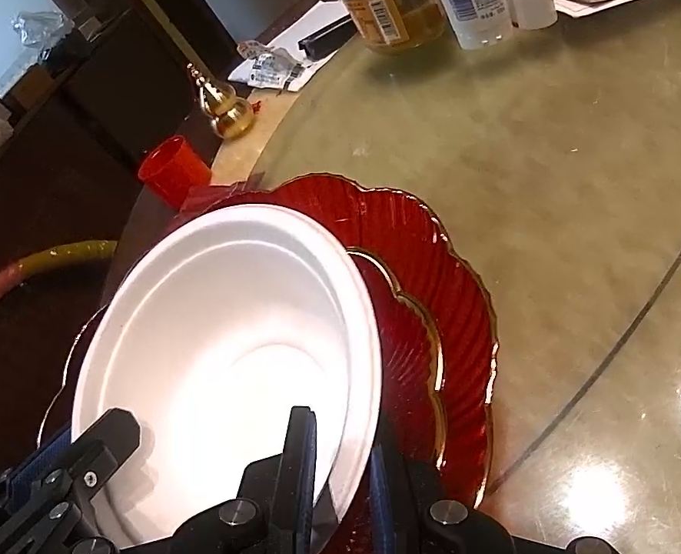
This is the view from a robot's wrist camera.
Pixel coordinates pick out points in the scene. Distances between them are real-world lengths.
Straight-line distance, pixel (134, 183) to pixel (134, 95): 26.8 cm.
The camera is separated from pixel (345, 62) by 41.6 cm.
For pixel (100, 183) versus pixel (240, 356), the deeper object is pixel (100, 183).
